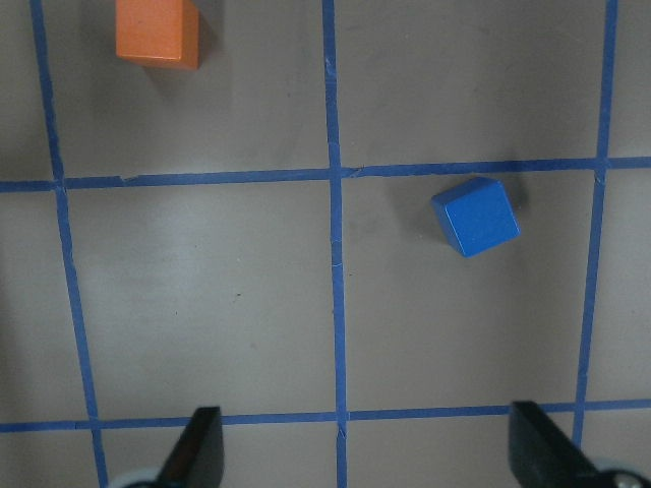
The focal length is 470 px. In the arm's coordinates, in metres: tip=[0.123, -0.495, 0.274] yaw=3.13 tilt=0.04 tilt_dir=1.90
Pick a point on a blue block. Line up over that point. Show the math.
Blue block: pixel (475, 216)
Going straight down, the gripper lands at: (338, 265)
Error right in the image ≈ 0.107 m
Error up in the image ≈ 0.047 m
Image right, in the arm's axes = (cos(yaw), sin(yaw)) = (cos(3.13), sin(3.13)) = (-1.000, 0.012)
Image up, in the arm's axes = (-sin(yaw), cos(yaw)) = (-0.012, -1.000)
Move = error right × image right + error up × image up = 0.107 × (-1.000, 0.012) + 0.047 × (-0.012, -1.000) = (-0.108, -0.046) m
Target = tip + move = (0.123, -0.495) + (-0.108, -0.046) = (0.015, -0.541) m
Length of the move = √((-0.108)² + (-0.046)²) = 0.117 m
Lined up before the move (within 0.02 m)? 0.117 ≥ 0.02, so no
